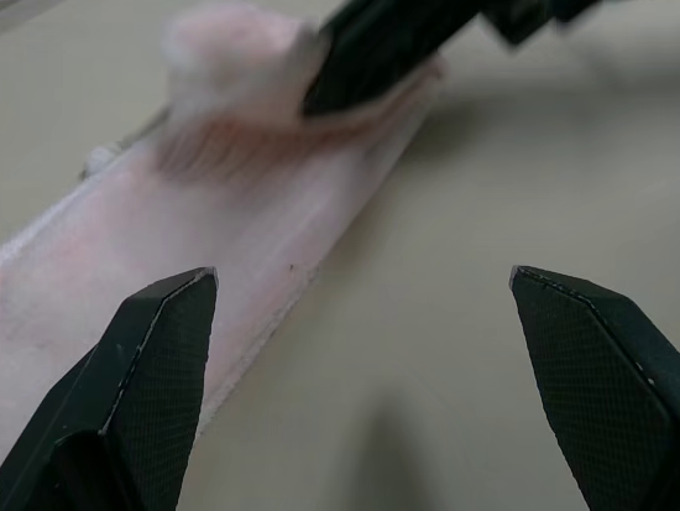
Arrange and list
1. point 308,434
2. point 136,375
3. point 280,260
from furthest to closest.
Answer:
point 280,260
point 308,434
point 136,375

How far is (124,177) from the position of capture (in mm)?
209

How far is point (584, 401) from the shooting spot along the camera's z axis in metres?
0.077

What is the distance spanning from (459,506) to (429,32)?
0.146m

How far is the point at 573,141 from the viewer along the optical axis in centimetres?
20.0

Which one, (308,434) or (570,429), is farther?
(308,434)

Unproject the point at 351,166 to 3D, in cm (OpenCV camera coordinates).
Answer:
(0.5, -3.7, 20.0)

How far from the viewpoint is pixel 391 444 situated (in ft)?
0.415

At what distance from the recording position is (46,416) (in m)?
0.060

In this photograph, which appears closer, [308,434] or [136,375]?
[136,375]

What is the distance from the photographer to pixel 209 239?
0.183 metres

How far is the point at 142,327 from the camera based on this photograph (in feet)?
0.230

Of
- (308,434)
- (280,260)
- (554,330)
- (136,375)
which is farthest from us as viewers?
(280,260)

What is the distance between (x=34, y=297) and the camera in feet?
0.543

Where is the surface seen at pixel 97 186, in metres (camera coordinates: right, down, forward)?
(-0.107, -0.030, 0.208)

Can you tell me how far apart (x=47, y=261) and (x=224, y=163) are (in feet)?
0.258

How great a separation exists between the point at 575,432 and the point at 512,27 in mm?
145

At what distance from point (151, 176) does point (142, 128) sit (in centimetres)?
5.0

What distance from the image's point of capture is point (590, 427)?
7.6 cm

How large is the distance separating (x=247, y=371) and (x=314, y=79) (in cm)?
10.7

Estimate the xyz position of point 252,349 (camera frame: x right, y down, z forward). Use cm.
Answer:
(-2.7, 2.9, 15.1)

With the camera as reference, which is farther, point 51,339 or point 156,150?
point 156,150

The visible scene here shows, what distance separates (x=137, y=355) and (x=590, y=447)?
0.223 ft
